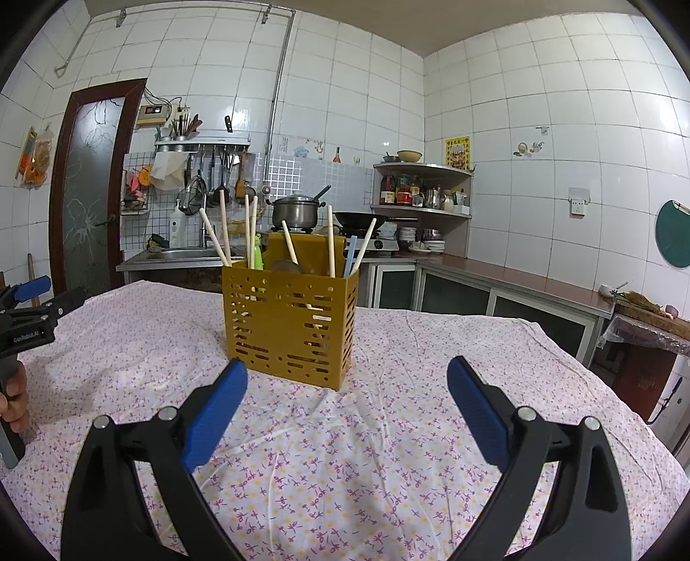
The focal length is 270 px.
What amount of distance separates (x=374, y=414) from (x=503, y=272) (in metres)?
1.337

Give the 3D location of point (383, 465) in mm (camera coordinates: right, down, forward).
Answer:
(31, 148, 178)

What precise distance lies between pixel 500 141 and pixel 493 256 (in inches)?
32.34

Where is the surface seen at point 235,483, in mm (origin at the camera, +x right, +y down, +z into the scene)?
(-83, 150, 144)

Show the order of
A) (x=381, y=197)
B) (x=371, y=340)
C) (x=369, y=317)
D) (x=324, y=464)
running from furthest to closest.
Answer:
(x=381, y=197) > (x=369, y=317) > (x=371, y=340) > (x=324, y=464)

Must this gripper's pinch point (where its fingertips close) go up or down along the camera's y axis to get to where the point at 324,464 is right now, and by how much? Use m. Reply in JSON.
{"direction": "down", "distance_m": 0.110}

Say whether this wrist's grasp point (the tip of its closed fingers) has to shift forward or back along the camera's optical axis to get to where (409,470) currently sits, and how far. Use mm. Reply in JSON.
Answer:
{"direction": "forward", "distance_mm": 44}

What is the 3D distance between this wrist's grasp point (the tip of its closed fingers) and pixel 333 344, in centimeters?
15.2

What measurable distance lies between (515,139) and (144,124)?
2350 millimetres

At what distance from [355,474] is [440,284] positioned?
1338mm

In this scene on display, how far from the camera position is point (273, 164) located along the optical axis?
59.68 inches

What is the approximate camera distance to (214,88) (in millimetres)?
1188

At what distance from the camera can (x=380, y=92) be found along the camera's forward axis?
1.738 meters

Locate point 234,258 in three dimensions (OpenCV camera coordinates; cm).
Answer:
(-45.1, -10.2, 100.9)

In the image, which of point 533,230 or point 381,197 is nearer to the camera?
point 533,230

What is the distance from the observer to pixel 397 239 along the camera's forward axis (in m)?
2.022

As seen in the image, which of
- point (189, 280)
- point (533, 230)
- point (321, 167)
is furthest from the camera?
point (321, 167)

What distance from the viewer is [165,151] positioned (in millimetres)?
1067

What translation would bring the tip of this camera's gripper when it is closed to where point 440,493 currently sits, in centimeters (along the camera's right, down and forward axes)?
(7.2, 12.3, 1.7)

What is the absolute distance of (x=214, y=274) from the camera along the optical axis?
1065mm

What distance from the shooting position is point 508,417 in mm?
62

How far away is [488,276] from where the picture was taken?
1.098 m

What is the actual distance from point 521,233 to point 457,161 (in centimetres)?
77.4

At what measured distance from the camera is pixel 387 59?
5.515 ft

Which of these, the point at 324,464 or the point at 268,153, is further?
the point at 268,153

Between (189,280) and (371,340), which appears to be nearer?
(371,340)

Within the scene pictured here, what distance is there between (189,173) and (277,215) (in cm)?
62.5
